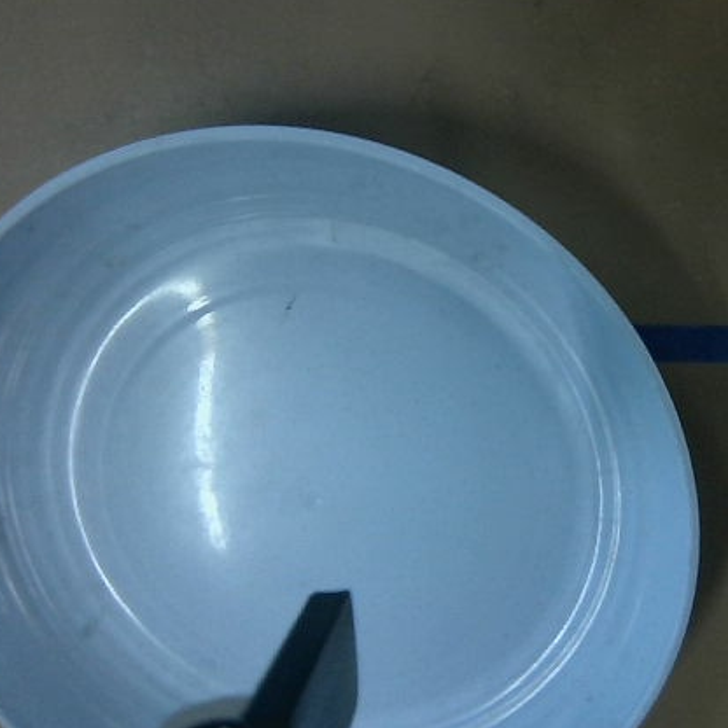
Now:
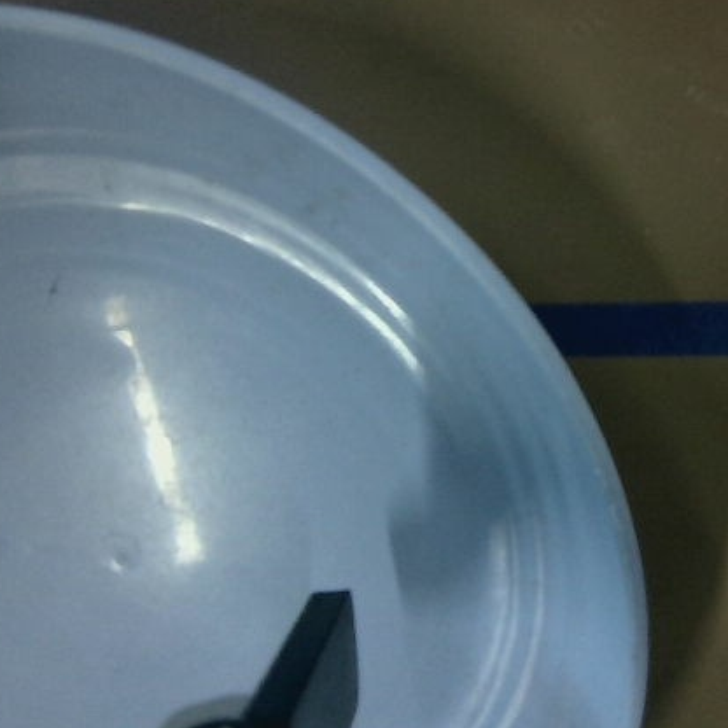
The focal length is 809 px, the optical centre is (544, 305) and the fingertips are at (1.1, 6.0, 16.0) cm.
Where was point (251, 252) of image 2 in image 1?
[430, 285]
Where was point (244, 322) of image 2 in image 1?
[421, 332]
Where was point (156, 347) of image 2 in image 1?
[356, 348]
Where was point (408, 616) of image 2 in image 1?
[520, 542]
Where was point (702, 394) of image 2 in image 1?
out of view
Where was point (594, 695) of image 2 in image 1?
[656, 595]
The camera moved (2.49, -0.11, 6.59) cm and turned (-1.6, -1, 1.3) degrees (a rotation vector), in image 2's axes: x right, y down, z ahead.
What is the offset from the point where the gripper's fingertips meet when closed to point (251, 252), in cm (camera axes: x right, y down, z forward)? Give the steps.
In image 1: (430, 285)
Lens distortion: small
Without the rotation = (430, 285) rotated by (1.6, 1, -1.3) degrees = (444, 265)
Parallax in x = 444 − 251 = 193 px
Pixels from centre = 444 − 544 = -100 px
Depth = (focal length × move right − pixels from centre × move ahead) / parallax = (809 × 2.49 − (-100) × 6.59) / 193 = (2014.41 − (-659)) / 193 = 2673.41 / 193 = 13.9 cm
Right of the camera = (x − centre x) × depth / focal length = (251 − 544) × 13.9 / 809 = -5.0 cm
Down from the camera = (y − centre y) × depth / focal length = (252 − 305) × 13.9 / 809 = -0.9 cm
From the fingertips = (right, down, depth) − fingertips = (-5.0, -0.9, 13.9) − (1.1, 6.0, 16.0) = (-6.1, -6.9, -2.1) cm
Between the fingers? no
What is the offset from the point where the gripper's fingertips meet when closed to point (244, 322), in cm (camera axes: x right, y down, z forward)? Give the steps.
In image 1: (421, 332)
Lens distortion: small
Without the rotation = (421, 332) rotated by (1.6, 1, -1.3) degrees = (436, 312)
Parallax in x = 436 − 244 = 192 px
Pixels from centre = 436 − 544 = -108 px
Depth = (focal length × move right − pixels from centre × move ahead) / parallax = (809 × 2.49 − (-108) × 6.59) / 192 = (2014.41 − (-711.72)) / 192 = 2726.13 / 192 = 14.2 cm
Right of the camera = (x − centre x) × depth / focal length = (244 − 544) × 14.2 / 809 = -5.3 cm
Down from the camera = (y − centre y) × depth / focal length = (322 − 305) × 14.2 / 809 = 0.3 cm
From the fingertips = (right, down, depth) − fingertips = (-5.3, 0.3, 14.2) − (1.1, 6.0, 16.0) = (-6.4, -5.7, -1.8) cm
Between the fingers? no
